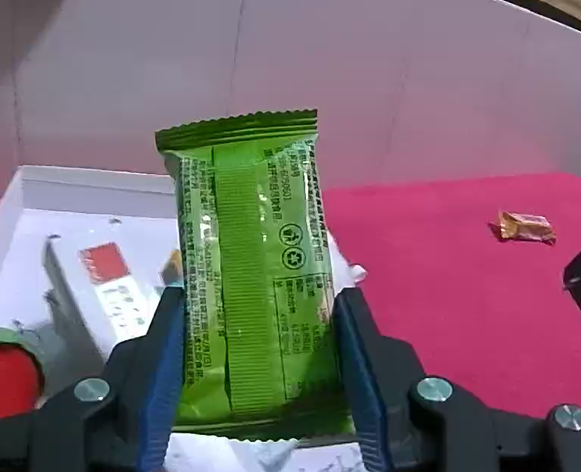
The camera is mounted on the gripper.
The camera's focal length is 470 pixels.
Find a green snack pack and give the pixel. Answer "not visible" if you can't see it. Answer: (256,275)
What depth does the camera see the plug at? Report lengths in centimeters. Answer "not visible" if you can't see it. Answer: not visible
